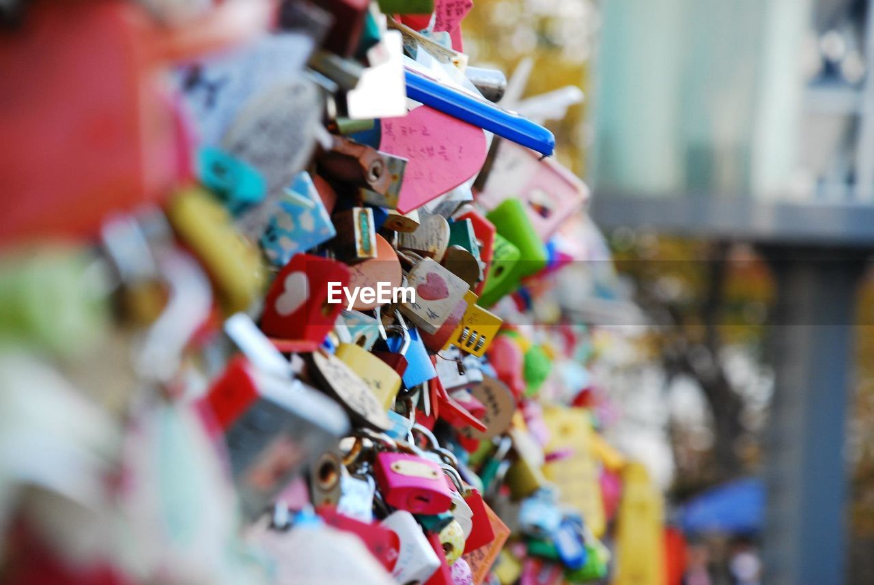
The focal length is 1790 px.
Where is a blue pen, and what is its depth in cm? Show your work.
Location: (479, 113)
Edge pixels: (404, 74), (554, 147)
Size in pixels = √((554 - 404)² + (147 - 74)²) = 167 px
Actual size ≈ 8.6 cm
Distance = focal length · actual size / size in pixels = 1790 · 8.6 / 167 = 92.2 cm
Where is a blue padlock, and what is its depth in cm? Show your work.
Location: (297, 222)
Edge pixels: (275, 265), (315, 185)
Size in pixels = √((315 - 275)² + (265 - 185)²) = 89 px
Actual size ≈ 4.0 cm
Distance = focal length · actual size / size in pixels = 1790 · 4.0 / 89 = 80.4 cm
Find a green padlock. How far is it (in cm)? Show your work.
Location: (523, 241)
Edge pixels: (509, 293), (520, 201)
Size in pixels = √((520 - 509)² + (293 - 201)²) = 93 px
Actual size ≈ 6.0 cm
Distance = focal length · actual size / size in pixels = 1790 · 6.0 / 93 = 115.5 cm
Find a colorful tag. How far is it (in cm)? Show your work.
Location: (433, 153)
Edge pixels: (379, 149), (486, 149)
Size in pixels = 486 - 379 = 107 px
Actual size ≈ 5.5 cm
Distance = focal length · actual size / size in pixels = 1790 · 5.5 / 107 = 92.0 cm
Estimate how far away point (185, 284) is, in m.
0.639
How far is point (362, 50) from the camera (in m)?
0.747
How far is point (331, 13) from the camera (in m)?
0.711
